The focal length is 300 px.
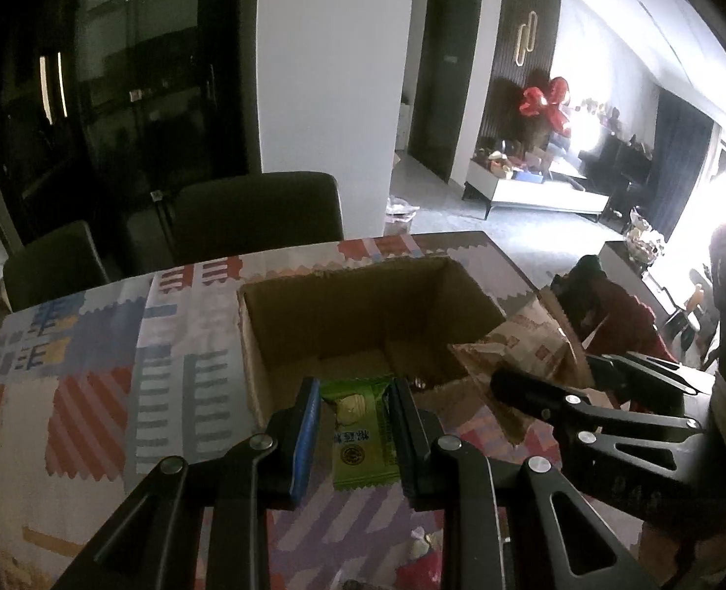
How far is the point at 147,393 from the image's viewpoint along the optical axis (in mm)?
322

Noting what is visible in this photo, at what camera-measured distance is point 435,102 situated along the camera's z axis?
2.685 m

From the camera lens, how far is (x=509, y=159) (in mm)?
2024

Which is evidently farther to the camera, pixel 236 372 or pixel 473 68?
pixel 473 68

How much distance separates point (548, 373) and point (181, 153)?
4.690ft

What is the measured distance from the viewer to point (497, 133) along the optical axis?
212.2cm

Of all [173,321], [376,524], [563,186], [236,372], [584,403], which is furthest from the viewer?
[563,186]

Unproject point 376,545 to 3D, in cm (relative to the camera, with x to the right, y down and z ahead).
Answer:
(1.7, 25.7, 23.2)

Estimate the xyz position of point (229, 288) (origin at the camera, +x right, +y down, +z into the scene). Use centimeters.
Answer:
(-22.5, -1.3, 47.8)

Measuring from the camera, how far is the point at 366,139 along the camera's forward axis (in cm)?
120.8

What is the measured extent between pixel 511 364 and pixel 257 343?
27.2 cm

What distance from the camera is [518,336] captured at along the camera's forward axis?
0.141 meters

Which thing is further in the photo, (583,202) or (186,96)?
(583,202)

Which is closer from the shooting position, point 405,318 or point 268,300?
point 268,300

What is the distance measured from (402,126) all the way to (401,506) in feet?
11.872

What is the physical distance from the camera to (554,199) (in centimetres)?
232.3

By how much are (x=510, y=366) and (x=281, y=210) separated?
21.76 inches

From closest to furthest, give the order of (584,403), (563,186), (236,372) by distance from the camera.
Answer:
1. (584,403)
2. (236,372)
3. (563,186)

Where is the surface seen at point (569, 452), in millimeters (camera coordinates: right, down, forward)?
(70, 52, 74)

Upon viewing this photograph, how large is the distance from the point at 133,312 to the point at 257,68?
967mm

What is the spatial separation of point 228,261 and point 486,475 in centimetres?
55.9

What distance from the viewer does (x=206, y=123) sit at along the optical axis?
98.9cm

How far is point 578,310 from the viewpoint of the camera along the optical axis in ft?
1.979
